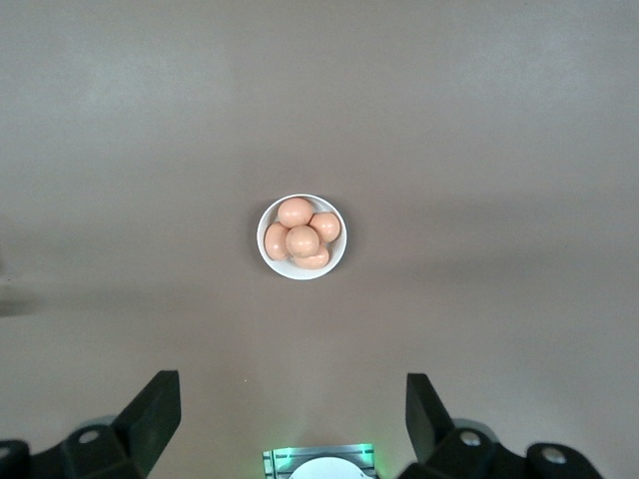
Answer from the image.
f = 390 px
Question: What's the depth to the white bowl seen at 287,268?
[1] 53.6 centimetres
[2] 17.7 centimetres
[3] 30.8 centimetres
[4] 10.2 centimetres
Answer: [1] 53.6 centimetres

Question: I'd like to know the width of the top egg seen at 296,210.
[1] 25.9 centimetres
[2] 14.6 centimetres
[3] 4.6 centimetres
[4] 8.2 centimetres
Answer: [3] 4.6 centimetres

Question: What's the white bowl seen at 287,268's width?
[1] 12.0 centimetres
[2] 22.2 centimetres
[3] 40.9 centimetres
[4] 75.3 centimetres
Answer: [1] 12.0 centimetres

